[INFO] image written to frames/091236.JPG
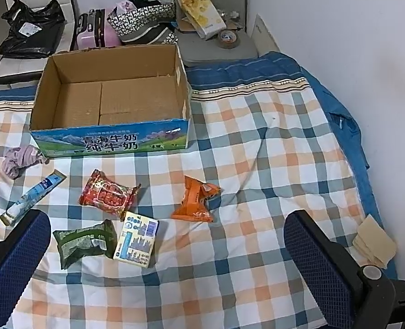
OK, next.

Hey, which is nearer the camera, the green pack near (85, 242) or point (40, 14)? the green pack near (85, 242)
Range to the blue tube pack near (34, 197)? 52.4 cm
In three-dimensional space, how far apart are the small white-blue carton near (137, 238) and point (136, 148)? 20.3 cm
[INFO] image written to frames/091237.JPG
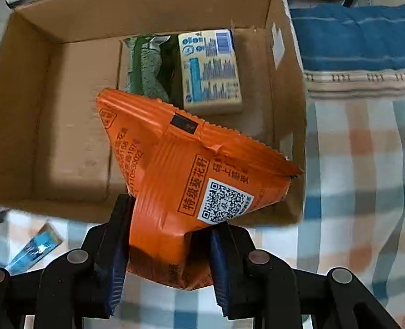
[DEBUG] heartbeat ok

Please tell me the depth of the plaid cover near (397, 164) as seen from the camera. 29.9 cm
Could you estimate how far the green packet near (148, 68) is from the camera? 30.3 cm
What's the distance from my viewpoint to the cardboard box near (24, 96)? 31.7 cm
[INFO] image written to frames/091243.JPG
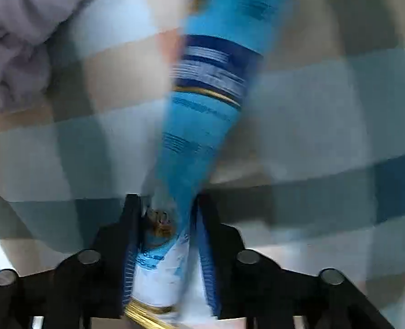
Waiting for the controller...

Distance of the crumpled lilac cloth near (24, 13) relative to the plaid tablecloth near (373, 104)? 14.8 cm
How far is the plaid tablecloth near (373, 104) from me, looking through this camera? 9.6 cm
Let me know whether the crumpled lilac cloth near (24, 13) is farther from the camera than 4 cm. yes
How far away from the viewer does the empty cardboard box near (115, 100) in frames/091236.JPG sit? 68.6 cm
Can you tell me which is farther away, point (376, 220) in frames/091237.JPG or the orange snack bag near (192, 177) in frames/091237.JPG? point (376, 220) in frames/091237.JPG
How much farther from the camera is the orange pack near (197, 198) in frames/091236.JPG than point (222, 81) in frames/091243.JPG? 44.9 cm
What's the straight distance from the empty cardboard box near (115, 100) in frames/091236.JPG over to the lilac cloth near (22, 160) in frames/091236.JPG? 27.9 cm
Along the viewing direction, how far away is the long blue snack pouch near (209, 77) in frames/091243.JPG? 9.2 cm
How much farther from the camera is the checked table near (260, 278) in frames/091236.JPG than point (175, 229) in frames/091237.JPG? 43.8 cm
